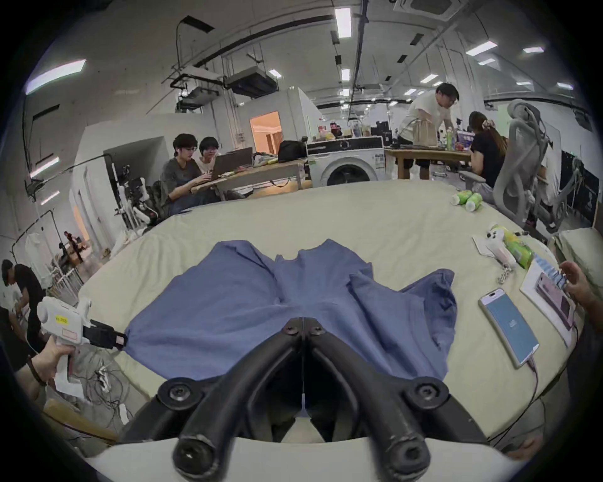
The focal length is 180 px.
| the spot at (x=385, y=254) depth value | 0.36 m |
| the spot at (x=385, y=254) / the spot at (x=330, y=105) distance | 8.55 m |
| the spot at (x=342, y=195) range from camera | 0.83 m |
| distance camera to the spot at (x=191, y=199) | 1.38 m |
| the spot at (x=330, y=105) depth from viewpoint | 6.35 m |
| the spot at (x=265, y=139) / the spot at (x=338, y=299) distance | 6.84 m |
